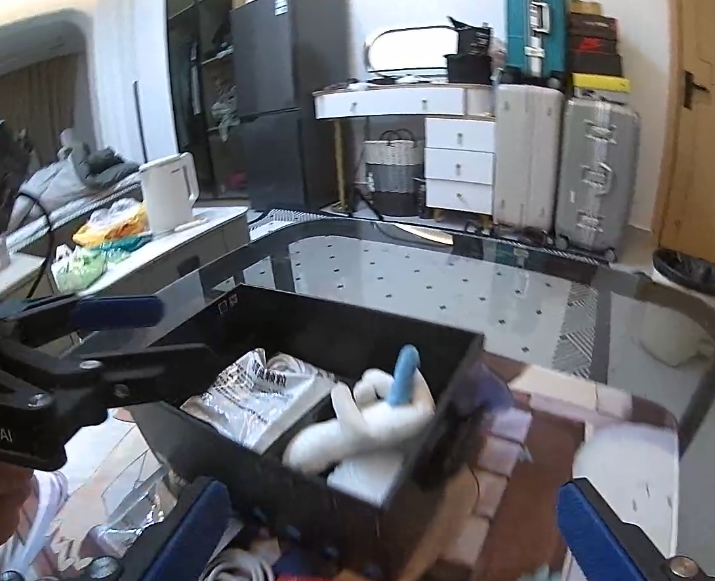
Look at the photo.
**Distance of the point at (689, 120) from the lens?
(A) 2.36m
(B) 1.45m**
B

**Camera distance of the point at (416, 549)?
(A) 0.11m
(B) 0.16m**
B

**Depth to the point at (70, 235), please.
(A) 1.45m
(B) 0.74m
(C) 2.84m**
A

